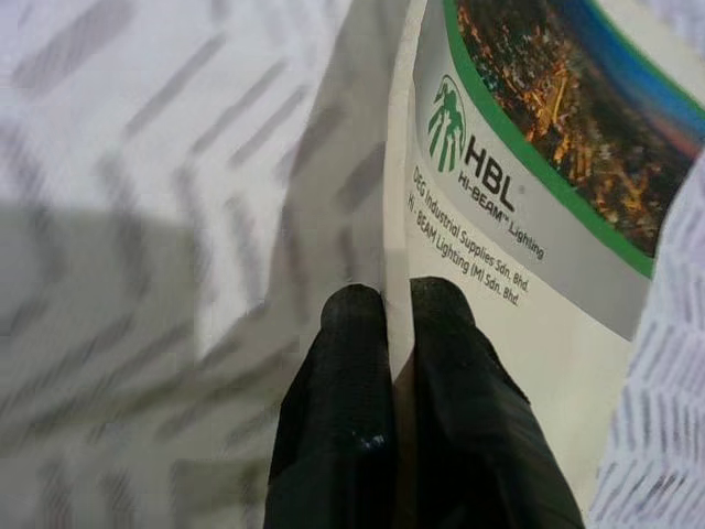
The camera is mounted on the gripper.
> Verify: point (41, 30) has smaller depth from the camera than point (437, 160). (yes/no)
yes
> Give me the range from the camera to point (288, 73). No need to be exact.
4 inches
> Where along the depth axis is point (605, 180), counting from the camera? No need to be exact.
6 inches
